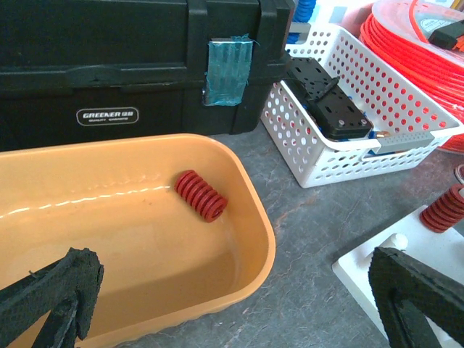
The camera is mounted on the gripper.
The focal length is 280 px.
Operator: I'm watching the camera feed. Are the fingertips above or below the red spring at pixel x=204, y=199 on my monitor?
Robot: below
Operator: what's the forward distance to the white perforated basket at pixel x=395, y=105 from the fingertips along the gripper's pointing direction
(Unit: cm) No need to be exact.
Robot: 35 cm
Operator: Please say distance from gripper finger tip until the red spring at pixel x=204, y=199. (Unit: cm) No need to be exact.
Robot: 19 cm
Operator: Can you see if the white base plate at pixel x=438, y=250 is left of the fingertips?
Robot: no
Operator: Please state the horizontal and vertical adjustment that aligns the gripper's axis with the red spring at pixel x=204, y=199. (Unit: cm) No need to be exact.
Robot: left 3 cm and down 7 cm
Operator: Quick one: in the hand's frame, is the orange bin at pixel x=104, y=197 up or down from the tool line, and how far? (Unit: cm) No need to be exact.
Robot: down 7 cm
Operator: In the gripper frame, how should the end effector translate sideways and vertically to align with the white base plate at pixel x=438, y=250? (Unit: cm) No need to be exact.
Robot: right 22 cm and down 13 cm
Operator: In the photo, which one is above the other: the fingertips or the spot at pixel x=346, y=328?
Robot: the fingertips
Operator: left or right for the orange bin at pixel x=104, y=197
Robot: left
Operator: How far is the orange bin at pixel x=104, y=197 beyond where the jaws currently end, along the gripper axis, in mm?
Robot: 181 mm
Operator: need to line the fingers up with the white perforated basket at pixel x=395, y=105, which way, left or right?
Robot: right
